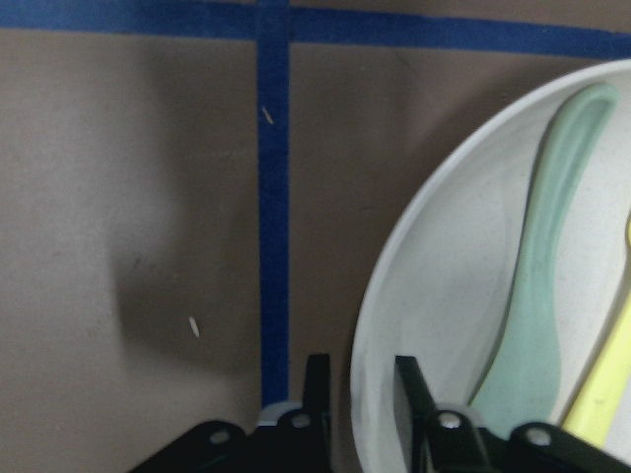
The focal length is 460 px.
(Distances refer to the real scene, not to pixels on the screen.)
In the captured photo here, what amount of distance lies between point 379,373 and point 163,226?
9.6 centimetres

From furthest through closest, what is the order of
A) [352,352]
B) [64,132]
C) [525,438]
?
[352,352] > [64,132] > [525,438]

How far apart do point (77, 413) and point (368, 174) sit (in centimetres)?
13.1

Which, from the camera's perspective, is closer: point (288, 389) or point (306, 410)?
point (306, 410)

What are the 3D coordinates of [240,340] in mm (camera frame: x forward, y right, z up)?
(167, -30, -38)

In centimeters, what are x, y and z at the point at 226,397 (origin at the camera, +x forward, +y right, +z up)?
(17.2, -3.6, -6.0)

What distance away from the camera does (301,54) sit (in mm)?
146

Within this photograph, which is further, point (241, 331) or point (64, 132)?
point (241, 331)

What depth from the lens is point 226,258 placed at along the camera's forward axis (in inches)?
6.21

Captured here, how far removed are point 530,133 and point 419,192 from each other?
4.6cm

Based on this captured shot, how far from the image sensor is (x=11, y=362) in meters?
0.148

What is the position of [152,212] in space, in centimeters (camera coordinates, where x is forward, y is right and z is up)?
(14.7, -5.5, 0.8)

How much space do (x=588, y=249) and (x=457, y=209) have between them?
0.064m

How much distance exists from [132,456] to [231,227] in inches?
3.68

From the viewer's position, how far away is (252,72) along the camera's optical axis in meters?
0.144

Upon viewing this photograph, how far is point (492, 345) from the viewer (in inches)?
7.48

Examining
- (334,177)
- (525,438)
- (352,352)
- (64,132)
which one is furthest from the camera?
(352,352)

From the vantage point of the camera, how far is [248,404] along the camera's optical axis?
0.175 metres

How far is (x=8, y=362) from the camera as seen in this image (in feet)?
0.485

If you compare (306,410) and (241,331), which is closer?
(306,410)

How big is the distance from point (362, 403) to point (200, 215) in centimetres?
9.3

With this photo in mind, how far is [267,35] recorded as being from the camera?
142mm

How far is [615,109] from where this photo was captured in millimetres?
172
